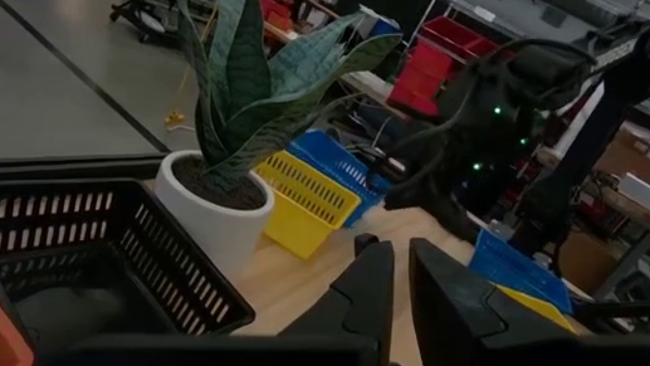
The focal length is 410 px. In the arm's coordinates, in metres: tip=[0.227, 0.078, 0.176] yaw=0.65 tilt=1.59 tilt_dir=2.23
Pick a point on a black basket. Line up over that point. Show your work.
Black basket: at (73, 235)
Where the gripper would land: below the picture
Error right in the picture ≈ -0.153 m
Error up in the picture ≈ 0.158 m
Picture right, in the arm's axes = (cos(yaw), sin(yaw)) = (cos(0.65), sin(0.65)) = (0.796, 0.605)
Picture up, in the arm's axes = (-sin(yaw), cos(yaw)) = (-0.605, 0.796)
Move = error right × picture right + error up × picture up = -0.153 × (0.796, 0.605) + 0.158 × (-0.605, 0.796) = (-0.217, 0.033) m
Goal = tip + move = (0.227, 0.078) + (-0.217, 0.033) = (0.010, 0.111) m
Length of the move = √((-0.217)² + 0.033²) = 0.219 m
Lined up already (within 0.02 m)? 0.219 ≥ 0.02, so no
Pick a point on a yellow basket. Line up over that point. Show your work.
Yellow basket: at (292, 223)
Where the gripper would land: below the picture
Error right in the picture ≈ -0.020 m
Error up in the picture ≈ 0.289 m
Picture right, in the arm's axes = (cos(yaw), sin(yaw)) = (cos(0.65), sin(0.65)) = (0.796, 0.605)
Picture up, in the arm's axes = (-sin(yaw), cos(yaw)) = (-0.605, 0.796)
Move = error right × picture right + error up × picture up = -0.020 × (0.796, 0.605) + 0.289 × (-0.605, 0.796) = (-0.191, 0.218) m
Goal = tip + move = (0.227, 0.078) + (-0.191, 0.218) = (0.036, 0.296) m
Length of the move = √((-0.191)² + 0.218²) = 0.290 m
Lined up already (within 0.02 m)? 0.290 ≥ 0.02, so no
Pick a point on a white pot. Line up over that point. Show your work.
White pot: at (224, 229)
Where the gripper would land: below the picture
Error right in the picture ≈ -0.065 m
Error up in the picture ≈ 0.175 m
Picture right, in the arm's axes = (cos(yaw), sin(yaw)) = (cos(0.65), sin(0.65)) = (0.796, 0.605)
Picture up, in the arm's axes = (-sin(yaw), cos(yaw)) = (-0.605, 0.796)
Move = error right × picture right + error up × picture up = -0.065 × (0.796, 0.605) + 0.175 × (-0.605, 0.796) = (-0.158, 0.100) m
Goal = tip + move = (0.227, 0.078) + (-0.158, 0.100) = (0.069, 0.178) m
Length of the move = √((-0.158)² + 0.100²) = 0.187 m
Lined up already (within 0.02 m)? 0.187 ≥ 0.02, so no
